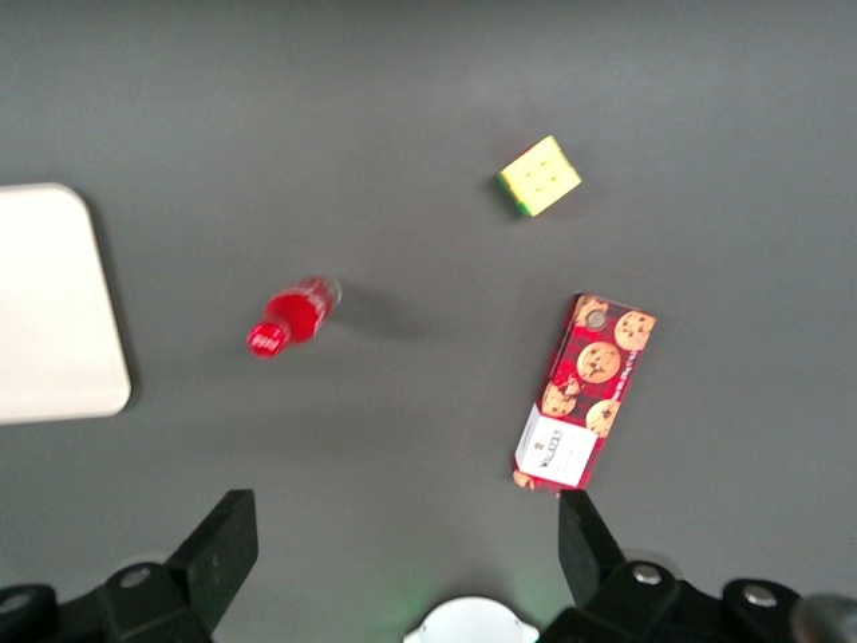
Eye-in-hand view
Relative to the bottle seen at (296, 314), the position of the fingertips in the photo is lower.
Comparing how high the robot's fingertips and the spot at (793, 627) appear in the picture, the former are higher.
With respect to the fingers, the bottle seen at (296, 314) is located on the left.
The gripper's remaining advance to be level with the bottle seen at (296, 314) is 31.6 cm.
